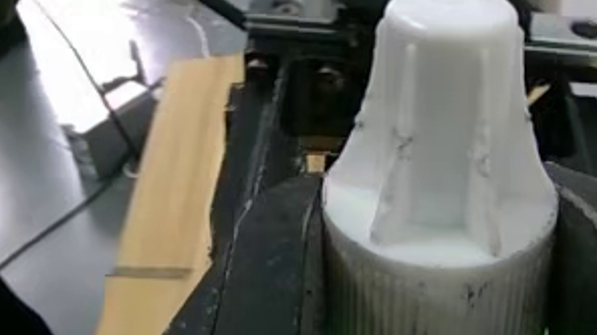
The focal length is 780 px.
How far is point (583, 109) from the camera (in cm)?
14.8
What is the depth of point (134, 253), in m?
0.450
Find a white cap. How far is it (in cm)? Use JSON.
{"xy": [436, 192], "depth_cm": 8.2}
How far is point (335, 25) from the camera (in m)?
0.142
